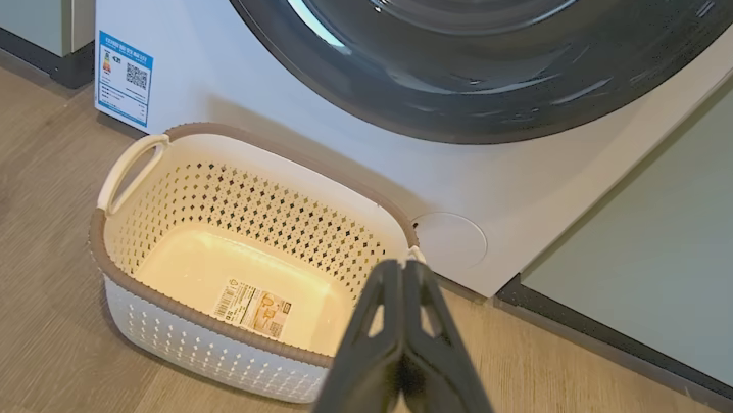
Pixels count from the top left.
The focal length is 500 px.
Quick check: how far is the spot at (175, 309) from the spot at (334, 70)?
A: 159 mm
B: 96 mm
C: 263 mm
C
How far into the scene is the spot at (106, 92), counting from the camera?
A: 656 mm
B: 354 mm
A
camera to the spot at (281, 378) distance pls
A: 1949 mm
B: 969 mm
C: 482 mm
D: 240 mm
C
What is the distance between the camera and the spot at (334, 70)?
A: 502 mm
B: 711 mm
A
Compute the depth of the spot at (296, 319) in camera coordinates.
A: 58 mm
B: 281 mm
C: 128 mm
D: 618 mm
D
Need depth of the spot at (175, 309) from the camera.
A: 420 mm
B: 116 mm
C: 178 mm
D: 273 mm
A
What is the depth value of the spot at (253, 396)?
A: 386 mm
B: 547 mm
B
